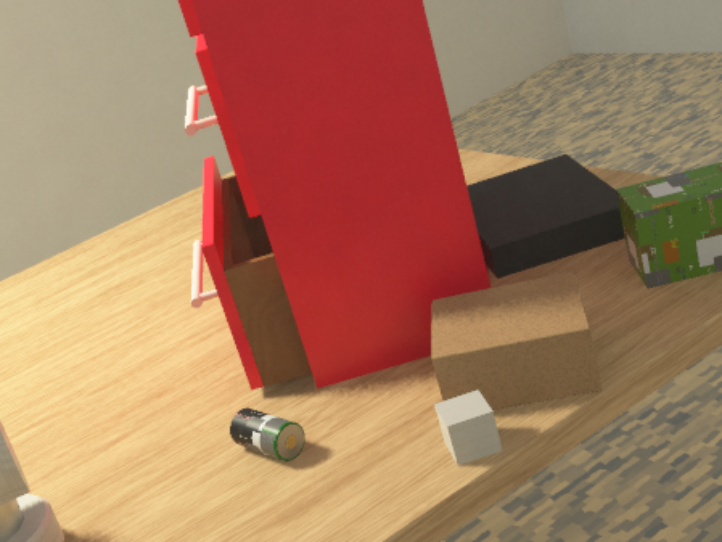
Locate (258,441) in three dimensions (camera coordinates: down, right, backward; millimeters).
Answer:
(143, -86, -893)

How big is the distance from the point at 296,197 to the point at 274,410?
0.200 meters

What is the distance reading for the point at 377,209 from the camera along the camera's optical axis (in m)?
0.937

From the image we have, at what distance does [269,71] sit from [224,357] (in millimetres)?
344

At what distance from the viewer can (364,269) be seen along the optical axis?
0.956 m

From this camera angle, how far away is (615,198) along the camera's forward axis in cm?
112.4

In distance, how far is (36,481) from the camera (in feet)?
3.183

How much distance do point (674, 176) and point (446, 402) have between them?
0.347 metres

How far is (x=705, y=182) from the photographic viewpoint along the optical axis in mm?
997

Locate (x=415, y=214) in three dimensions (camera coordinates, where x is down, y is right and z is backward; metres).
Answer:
(-0.049, 0.047, -0.943)

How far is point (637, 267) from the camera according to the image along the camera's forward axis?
3.377ft

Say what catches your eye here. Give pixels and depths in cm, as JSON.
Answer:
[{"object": "battery", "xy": [267, 435], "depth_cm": 88.5}, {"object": "box", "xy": [542, 214], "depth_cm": 113.5}, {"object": "cube", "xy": [468, 427], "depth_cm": 81.7}]

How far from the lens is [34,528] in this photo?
2.727ft

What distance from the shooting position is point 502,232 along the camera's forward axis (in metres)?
1.121

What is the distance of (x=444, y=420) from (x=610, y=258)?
0.342 m
